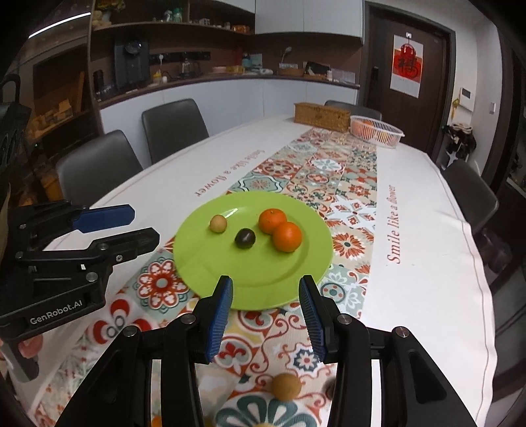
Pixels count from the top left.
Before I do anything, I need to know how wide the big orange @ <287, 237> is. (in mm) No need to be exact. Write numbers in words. forty millimetres
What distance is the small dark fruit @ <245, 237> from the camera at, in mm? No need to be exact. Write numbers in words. two hundred seventy millimetres
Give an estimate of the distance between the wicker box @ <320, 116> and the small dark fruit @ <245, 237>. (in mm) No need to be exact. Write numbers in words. seven hundred ninety-six millimetres
